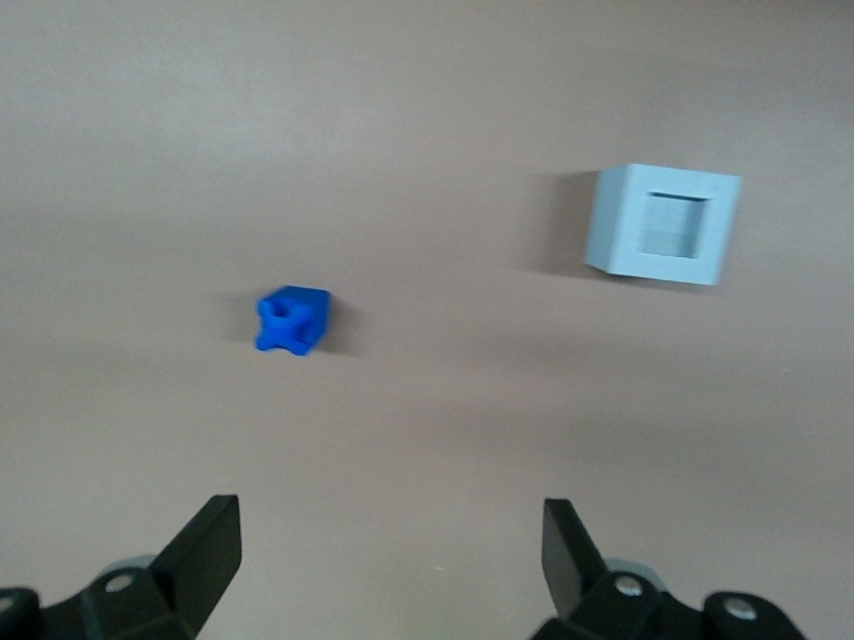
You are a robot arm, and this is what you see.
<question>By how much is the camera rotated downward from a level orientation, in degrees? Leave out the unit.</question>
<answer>78</answer>
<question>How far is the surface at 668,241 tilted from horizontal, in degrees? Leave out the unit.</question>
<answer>4</answer>
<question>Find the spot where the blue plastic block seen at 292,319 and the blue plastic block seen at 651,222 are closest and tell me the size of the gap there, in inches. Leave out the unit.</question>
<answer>9.7</answer>
